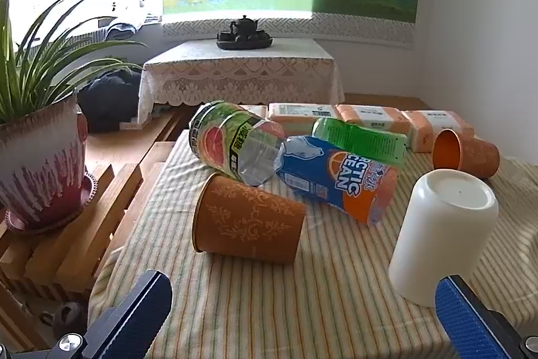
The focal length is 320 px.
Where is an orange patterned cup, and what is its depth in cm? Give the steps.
Location: (237, 220)
Endpoints: (195, 209), (299, 234)
Span in pixels = √((299 − 195)² + (234 − 209)²) = 107 px
True span ≈ 8.6 cm
Depth = focal length × true span / span in pixels = 320 × 8.6 / 107 = 25.7 cm
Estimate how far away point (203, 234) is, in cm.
25.0
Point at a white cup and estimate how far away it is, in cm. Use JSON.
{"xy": [452, 210], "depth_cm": 20.6}
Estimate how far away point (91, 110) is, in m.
1.208
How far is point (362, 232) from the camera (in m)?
0.327
